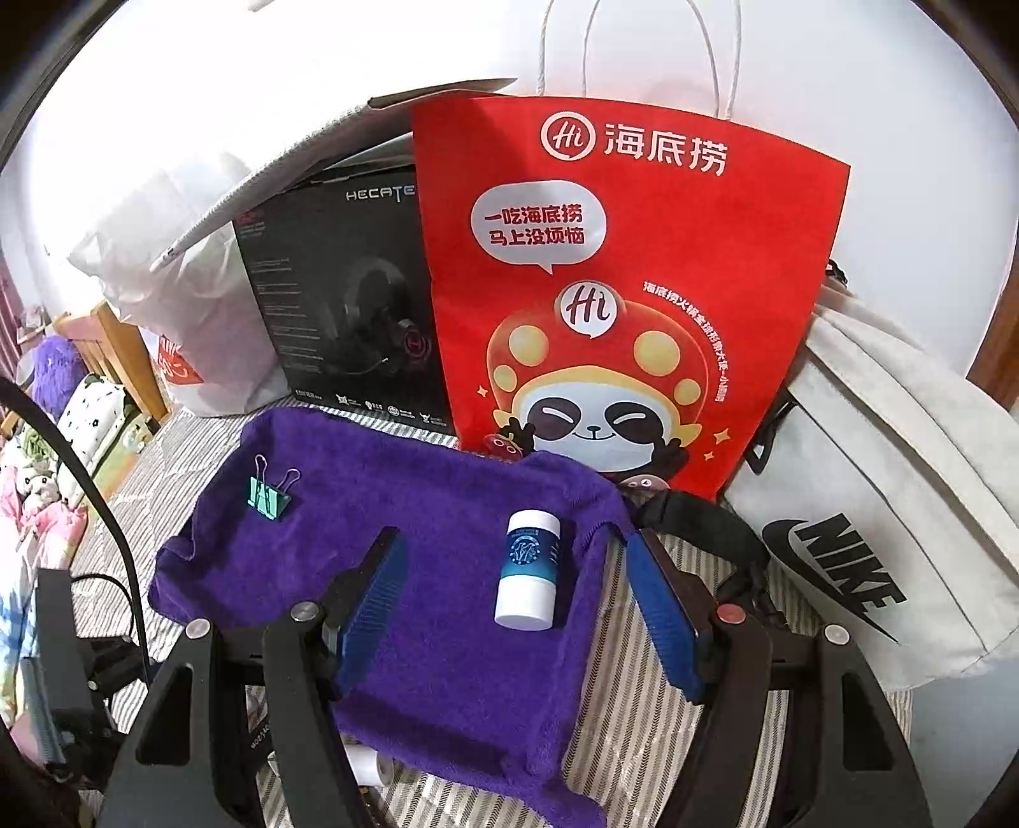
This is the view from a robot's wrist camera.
For moving the black headset box at (349, 304) to the teal binder clip, state the direction in the image: up or down. Answer: down
With respect to the teal binder clip at (267, 496), what is the relative position of the red paper bag at (611, 304) along the camera's left/right, up/down and forward/back axes? (in cm) Count right and up and forward as positive. Answer: [+26.8, +12.7, -7.7]
To place the black headset box at (349, 304) at the horizontal centre of the image, should we move it left or right? Answer: right
Does the blue-and-white bottle exceed the width that fits between gripper fingers opened to 7cm? (yes/no) Answer: No.
So in this shot, is the black headset box at (349, 304) right or left of the blue-and-white bottle? Answer: left
Does the red paper bag at (611, 304) need to move down or up in the image so that it reaches the blue-and-white bottle? Answer: down
